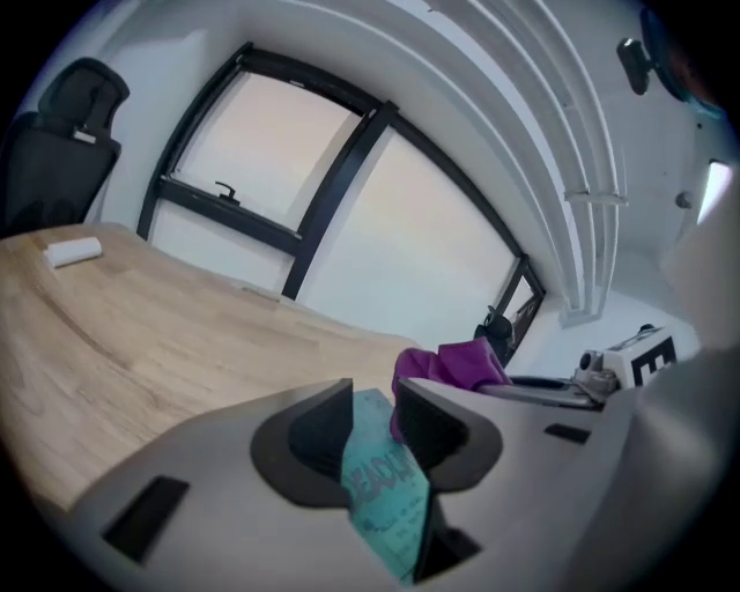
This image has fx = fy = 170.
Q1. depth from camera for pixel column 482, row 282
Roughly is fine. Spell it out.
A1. One hundred thirty-one centimetres

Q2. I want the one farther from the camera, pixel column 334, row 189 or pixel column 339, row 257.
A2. Pixel column 339, row 257

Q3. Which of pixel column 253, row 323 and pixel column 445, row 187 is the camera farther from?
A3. Pixel column 445, row 187

